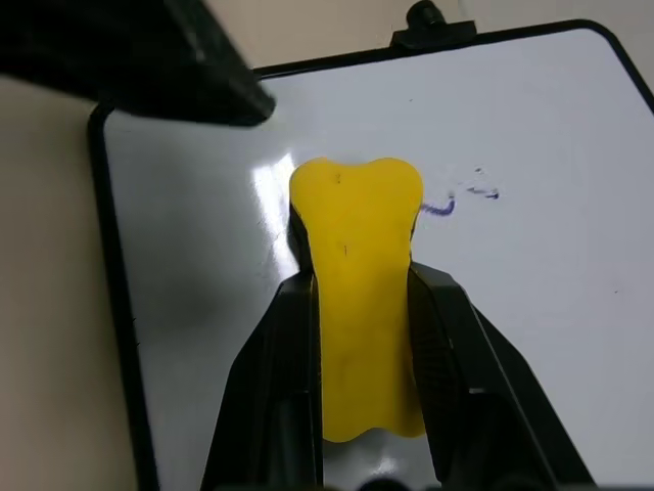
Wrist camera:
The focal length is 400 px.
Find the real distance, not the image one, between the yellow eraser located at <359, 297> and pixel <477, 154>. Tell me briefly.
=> ~2.9 inches
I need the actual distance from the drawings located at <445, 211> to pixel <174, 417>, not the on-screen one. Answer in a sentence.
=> I get 3.8 inches.
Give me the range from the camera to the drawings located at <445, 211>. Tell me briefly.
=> Depth: 5.1 inches.
